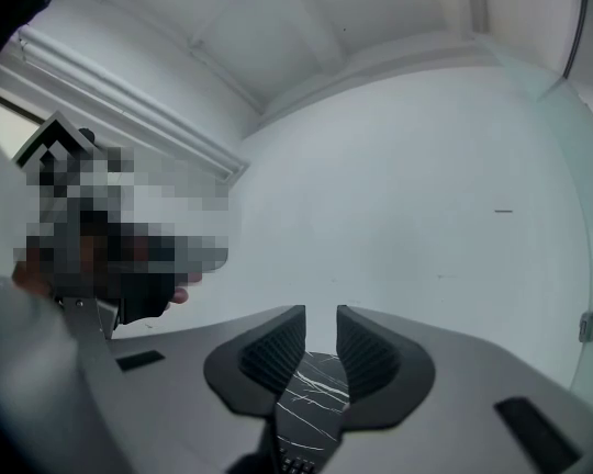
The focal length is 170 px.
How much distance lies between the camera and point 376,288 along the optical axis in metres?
0.65

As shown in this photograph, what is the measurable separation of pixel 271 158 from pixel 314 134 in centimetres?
42.8

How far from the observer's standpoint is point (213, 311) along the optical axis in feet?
4.76

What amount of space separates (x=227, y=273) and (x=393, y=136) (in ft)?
5.08

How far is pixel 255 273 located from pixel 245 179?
2.956 ft

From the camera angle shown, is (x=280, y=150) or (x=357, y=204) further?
(x=280, y=150)

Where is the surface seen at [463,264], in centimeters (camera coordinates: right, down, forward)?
(62.7, 12.0, 44.0)

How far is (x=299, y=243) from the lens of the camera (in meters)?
0.96

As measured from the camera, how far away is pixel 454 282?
0.46 metres

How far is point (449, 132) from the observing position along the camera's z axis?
50.5 centimetres

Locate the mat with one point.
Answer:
[310, 386]

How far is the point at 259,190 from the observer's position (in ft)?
4.33

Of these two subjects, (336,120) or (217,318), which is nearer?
(336,120)

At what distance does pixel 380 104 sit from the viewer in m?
0.77

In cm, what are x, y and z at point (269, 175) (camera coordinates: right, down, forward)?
(-22.4, -49.6, 128.3)

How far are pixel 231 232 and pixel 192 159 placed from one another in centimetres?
90.3

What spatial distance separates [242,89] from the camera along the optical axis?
1674 mm

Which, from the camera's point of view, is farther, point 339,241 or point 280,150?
point 280,150
